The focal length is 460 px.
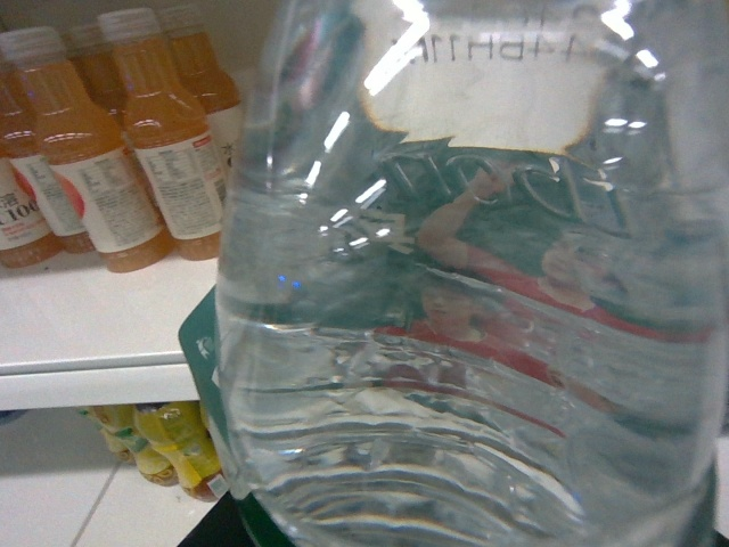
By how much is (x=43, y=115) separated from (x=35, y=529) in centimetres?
51.4

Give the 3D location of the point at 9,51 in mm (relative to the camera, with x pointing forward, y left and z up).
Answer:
(339, 272, 175)

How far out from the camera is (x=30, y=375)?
32.2 centimetres

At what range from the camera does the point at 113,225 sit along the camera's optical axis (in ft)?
1.292

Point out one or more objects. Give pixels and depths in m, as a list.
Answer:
- shelf lip (92,382): 0.318 m

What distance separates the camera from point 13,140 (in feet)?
1.373

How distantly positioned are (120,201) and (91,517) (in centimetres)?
42.7

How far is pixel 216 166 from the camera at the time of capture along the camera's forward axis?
0.395 meters

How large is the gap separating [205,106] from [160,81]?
73mm

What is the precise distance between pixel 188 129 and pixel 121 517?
48.6 cm

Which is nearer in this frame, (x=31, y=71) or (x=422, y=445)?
(x=422, y=445)

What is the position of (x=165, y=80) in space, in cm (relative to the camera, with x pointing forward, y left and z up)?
(36.0, 16.5, 16.3)

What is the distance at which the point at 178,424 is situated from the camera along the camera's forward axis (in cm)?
47.1

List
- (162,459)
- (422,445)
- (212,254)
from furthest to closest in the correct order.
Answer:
1. (162,459)
2. (212,254)
3. (422,445)

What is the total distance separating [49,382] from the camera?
322mm

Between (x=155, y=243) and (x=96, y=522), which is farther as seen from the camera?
(x=96, y=522)

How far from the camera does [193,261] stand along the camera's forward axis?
0.418 m

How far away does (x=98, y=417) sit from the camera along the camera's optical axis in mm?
501
